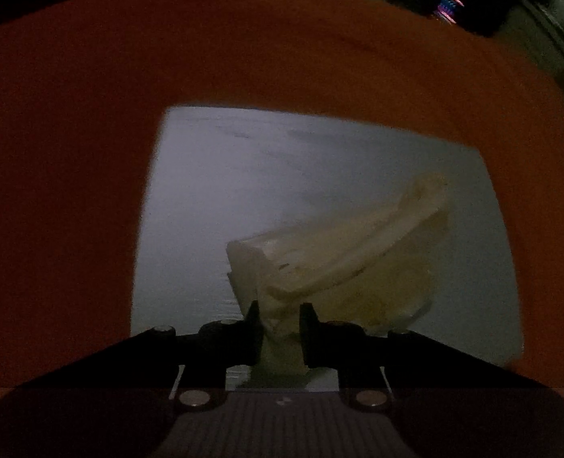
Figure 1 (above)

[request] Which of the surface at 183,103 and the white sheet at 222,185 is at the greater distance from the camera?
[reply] The surface at 183,103 is further.
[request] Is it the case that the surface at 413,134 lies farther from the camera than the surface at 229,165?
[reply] yes
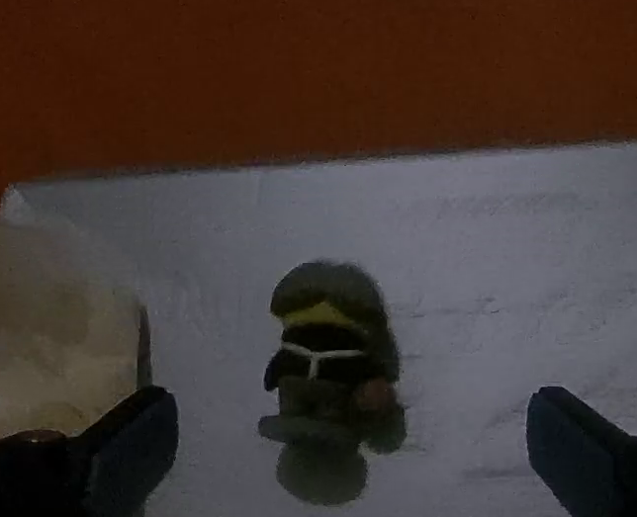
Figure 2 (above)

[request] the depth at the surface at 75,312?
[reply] Around 0.291m.
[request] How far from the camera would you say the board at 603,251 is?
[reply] Depth: 0.253m.
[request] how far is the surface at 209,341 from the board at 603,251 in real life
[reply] Roughly 0.150m in a straight line.
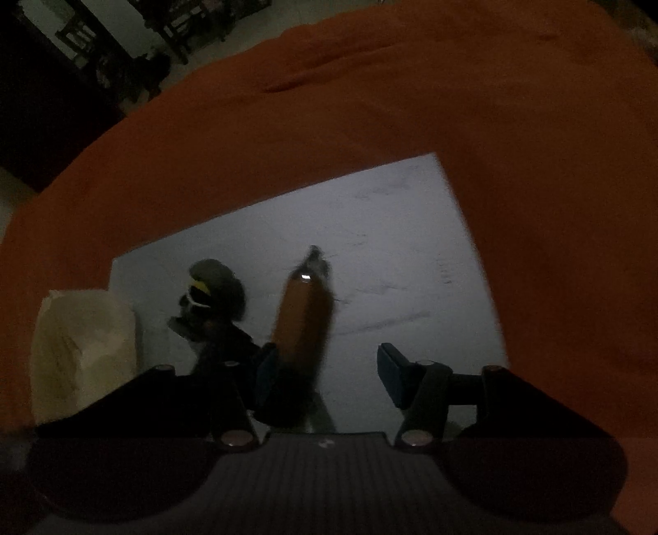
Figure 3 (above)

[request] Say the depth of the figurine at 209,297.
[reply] 0.205m, roughly.
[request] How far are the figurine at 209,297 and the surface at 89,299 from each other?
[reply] I get 0.126m.
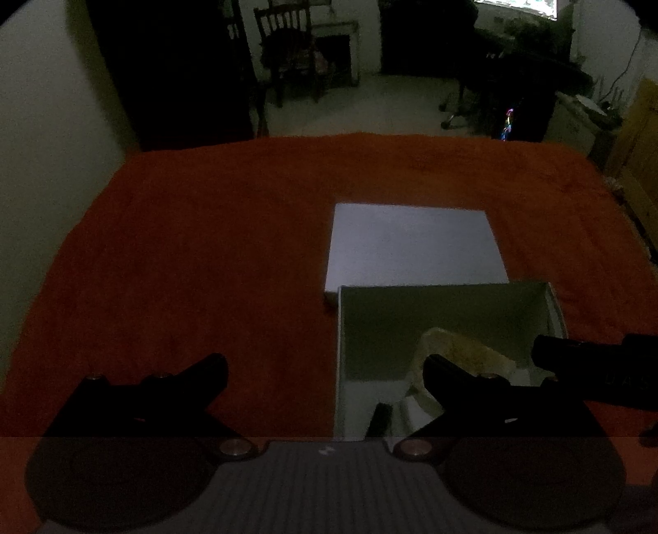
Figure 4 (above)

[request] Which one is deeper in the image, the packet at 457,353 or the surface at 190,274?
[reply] It's the surface at 190,274.
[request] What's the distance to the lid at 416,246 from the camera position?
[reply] 0.601m.
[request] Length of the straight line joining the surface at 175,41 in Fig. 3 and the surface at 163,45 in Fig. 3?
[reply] That's roughly 0.241m.
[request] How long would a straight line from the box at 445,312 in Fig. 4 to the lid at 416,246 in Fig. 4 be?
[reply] It comes to 0.172m.
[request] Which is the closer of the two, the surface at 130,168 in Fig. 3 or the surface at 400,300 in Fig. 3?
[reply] The surface at 400,300 in Fig. 3, by the look of it.
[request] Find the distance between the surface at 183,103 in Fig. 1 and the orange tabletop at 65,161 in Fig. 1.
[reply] Looks like 0.146m.
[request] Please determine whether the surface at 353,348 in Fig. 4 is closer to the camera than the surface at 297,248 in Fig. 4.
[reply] yes
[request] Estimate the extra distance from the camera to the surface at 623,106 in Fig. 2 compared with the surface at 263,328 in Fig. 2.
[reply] By about 0.043m.
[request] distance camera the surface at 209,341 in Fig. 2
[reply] The camera is 0.280m from the surface at 209,341 in Fig. 2.
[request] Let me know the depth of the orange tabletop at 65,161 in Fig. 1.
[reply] About 0.249m from the camera.
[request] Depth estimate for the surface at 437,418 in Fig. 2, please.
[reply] About 0.242m.
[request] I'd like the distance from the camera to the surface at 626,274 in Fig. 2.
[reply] The camera is 0.246m from the surface at 626,274 in Fig. 2.
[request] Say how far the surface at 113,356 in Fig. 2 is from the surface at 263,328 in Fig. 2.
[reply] 0.063m or so.
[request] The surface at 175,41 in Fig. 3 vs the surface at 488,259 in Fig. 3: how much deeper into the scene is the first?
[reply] Roughly 1.355m.
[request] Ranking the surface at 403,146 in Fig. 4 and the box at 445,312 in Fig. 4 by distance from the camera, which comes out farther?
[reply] The surface at 403,146 in Fig. 4, I'd say.
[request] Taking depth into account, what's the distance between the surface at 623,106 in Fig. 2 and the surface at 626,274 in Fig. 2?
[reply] ~0.111m
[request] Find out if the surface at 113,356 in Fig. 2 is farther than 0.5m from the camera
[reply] no
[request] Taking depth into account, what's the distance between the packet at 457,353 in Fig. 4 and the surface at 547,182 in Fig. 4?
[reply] Best guess: 0.746m.
